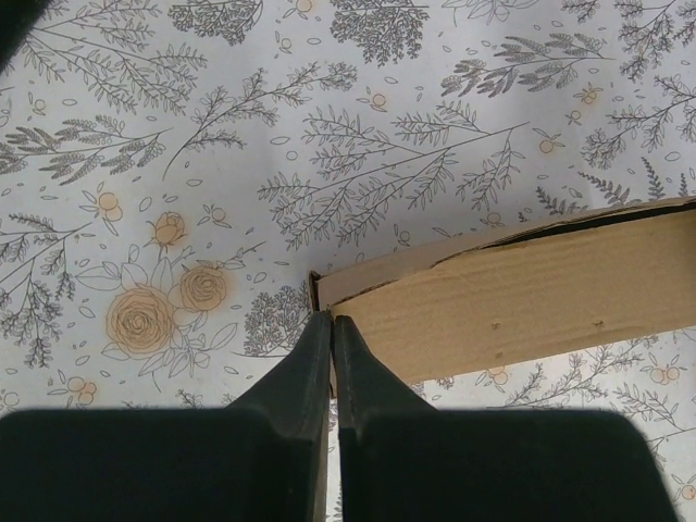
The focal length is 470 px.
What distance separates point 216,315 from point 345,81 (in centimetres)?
15.9

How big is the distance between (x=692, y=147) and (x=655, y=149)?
2.5 cm

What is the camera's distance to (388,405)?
8.1 centimetres

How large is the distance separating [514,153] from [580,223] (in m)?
0.11

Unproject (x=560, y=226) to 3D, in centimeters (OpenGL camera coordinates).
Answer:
(8.6, 1.4, -19.0)

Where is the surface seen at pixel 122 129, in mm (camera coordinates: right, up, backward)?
(-131, 76, -270)

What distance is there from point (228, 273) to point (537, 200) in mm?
193

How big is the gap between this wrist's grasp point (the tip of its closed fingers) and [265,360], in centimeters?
13.9

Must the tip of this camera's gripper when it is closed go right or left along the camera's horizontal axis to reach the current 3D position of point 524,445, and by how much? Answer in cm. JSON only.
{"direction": "right", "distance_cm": 1.6}

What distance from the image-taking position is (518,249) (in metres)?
0.19

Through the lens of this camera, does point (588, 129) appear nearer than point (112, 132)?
No

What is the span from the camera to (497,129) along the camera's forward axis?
287 mm

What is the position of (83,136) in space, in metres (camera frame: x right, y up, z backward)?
(-0.153, 0.072, -0.268)

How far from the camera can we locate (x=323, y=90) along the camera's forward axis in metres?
0.28

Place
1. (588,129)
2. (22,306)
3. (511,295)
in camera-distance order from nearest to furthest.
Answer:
(511,295) < (22,306) < (588,129)

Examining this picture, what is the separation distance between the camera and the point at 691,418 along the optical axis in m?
0.29

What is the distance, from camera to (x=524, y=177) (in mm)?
288

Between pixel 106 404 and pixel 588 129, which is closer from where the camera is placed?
pixel 106 404

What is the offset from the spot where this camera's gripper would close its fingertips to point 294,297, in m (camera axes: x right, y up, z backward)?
(-0.028, -0.001, -0.127)

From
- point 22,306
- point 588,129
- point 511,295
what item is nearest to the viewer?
point 511,295

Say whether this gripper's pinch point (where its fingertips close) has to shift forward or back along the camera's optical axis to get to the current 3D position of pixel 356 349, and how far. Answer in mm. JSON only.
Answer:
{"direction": "back", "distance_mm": 36}

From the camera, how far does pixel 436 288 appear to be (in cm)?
18.4

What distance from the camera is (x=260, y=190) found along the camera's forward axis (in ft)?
0.90

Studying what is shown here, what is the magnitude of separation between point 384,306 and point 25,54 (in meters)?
0.26

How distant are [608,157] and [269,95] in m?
0.21

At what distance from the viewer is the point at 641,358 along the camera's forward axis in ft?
0.96
